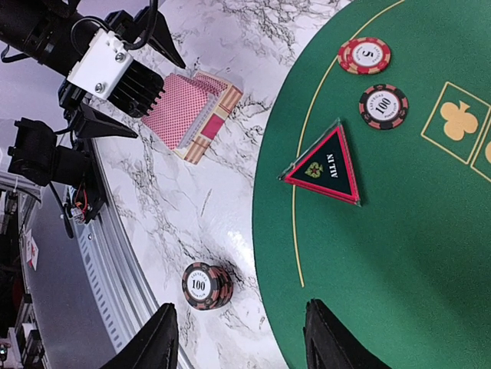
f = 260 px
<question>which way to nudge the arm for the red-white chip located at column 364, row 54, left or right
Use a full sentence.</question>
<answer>To center on the red-white chip located at column 364, row 54, the arm must translate right.</answer>
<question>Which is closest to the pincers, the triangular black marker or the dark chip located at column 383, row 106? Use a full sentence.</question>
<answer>Among the triangular black marker and the dark chip located at column 383, row 106, the end effector's fingertips are closer to the triangular black marker.</answer>
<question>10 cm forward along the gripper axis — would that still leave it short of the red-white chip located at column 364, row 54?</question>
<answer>Yes.</answer>
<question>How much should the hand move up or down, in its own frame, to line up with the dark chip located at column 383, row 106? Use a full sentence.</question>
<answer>The gripper's vertical error to the dark chip located at column 383, row 106, expressed in its own frame, is 6.2 cm up.</answer>
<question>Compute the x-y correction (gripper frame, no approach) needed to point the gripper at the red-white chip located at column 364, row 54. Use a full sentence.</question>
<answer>The sideways and vertical offset from the gripper's axis to the red-white chip located at column 364, row 54 is 10.7 cm right and 10.2 cm up.</answer>
